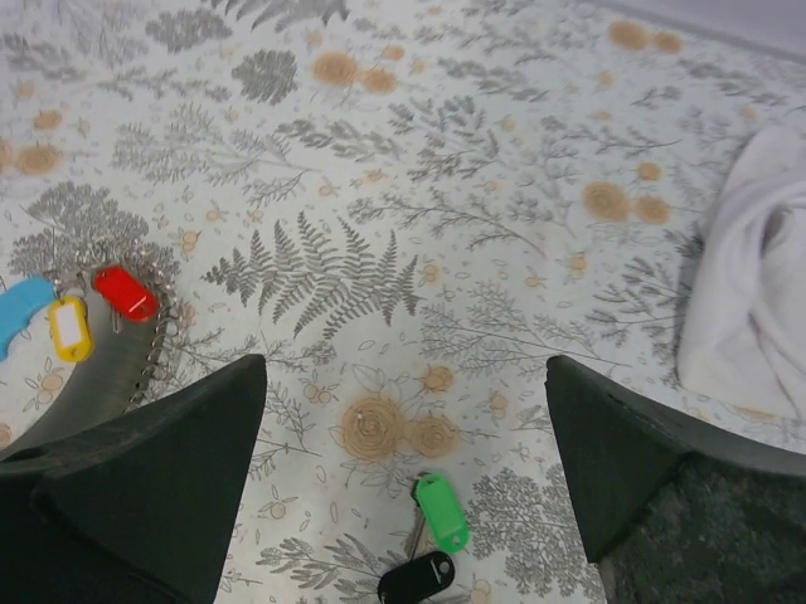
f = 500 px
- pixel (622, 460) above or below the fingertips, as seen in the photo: below
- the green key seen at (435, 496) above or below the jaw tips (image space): below
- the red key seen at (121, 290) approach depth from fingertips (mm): 144
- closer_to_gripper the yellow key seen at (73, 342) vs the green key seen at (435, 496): green key
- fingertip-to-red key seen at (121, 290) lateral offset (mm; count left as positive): 198
